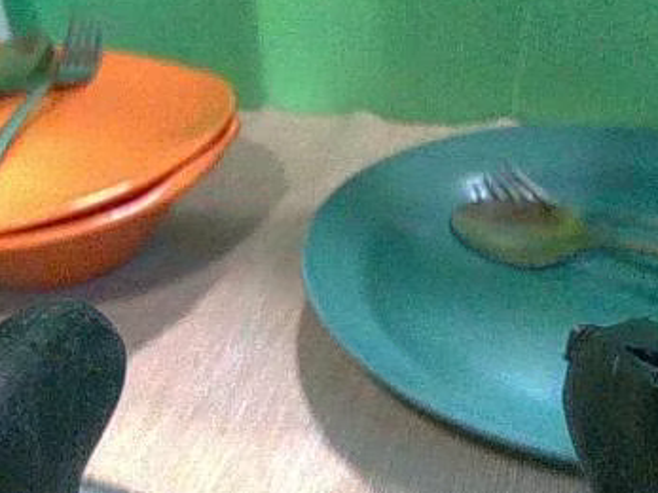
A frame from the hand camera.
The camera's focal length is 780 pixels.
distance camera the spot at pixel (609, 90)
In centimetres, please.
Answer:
Close to 43.3 centimetres.
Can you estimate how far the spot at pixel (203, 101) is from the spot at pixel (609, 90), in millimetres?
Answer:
Roughly 221 millimetres.
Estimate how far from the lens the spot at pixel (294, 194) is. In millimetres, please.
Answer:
The depth is 403 millimetres.
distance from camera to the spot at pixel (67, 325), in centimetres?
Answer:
Maybe 8.8 centimetres.
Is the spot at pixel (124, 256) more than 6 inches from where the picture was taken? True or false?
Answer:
true
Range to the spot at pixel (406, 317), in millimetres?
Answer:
About 290 millimetres.
